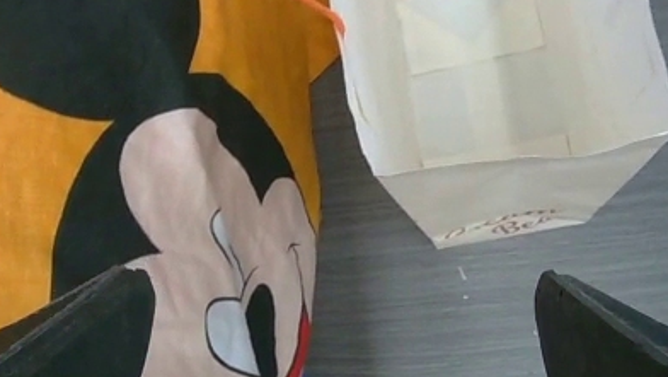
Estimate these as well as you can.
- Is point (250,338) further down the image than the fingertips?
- yes
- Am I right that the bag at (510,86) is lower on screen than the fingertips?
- no
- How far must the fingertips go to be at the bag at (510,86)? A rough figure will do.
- 41 centimetres
